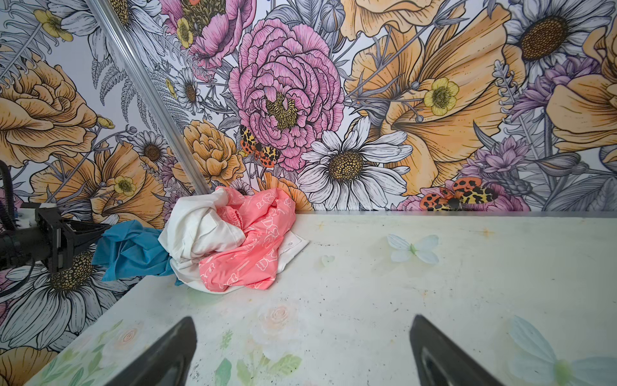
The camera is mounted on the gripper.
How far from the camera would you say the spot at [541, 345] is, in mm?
The camera is 280 mm from the spot at [541, 345].
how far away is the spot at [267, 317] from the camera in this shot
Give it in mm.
Roughly 436 mm from the viewpoint.
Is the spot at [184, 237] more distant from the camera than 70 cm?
Nope.
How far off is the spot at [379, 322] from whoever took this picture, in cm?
About 36.3 cm from the camera.
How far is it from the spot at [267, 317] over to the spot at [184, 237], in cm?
approx 28.2 cm
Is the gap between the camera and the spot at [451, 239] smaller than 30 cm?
Nope.
